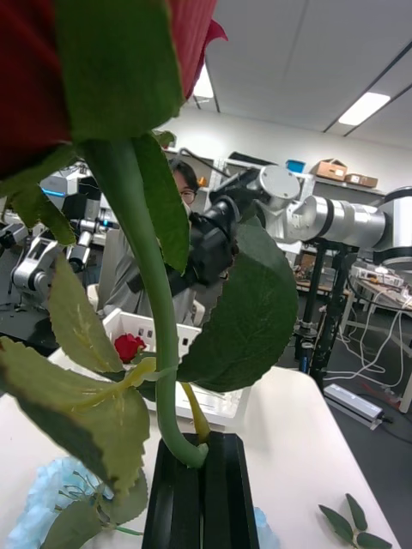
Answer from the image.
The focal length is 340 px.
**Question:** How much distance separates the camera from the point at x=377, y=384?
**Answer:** The z-distance from the camera to the point at x=377, y=384 is 2.96m.

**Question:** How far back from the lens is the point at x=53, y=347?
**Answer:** From the lens, the point at x=53, y=347 is about 2.03m away.

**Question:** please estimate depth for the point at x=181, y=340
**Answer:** From the look of it, the point at x=181, y=340 is 0.92m from the camera.

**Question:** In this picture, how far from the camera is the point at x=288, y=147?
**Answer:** The distance between the lens and the point at x=288, y=147 is 5.37m.

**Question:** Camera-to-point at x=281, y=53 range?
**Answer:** From the viewpoint of this photo, the point at x=281, y=53 is 3.30m away.

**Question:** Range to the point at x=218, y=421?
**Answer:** Seen from the camera, the point at x=218, y=421 lies at a depth of 0.68m.

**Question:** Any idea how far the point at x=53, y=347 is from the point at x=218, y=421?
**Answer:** The direct distance between the point at x=53, y=347 and the point at x=218, y=421 works out to 1.65m.

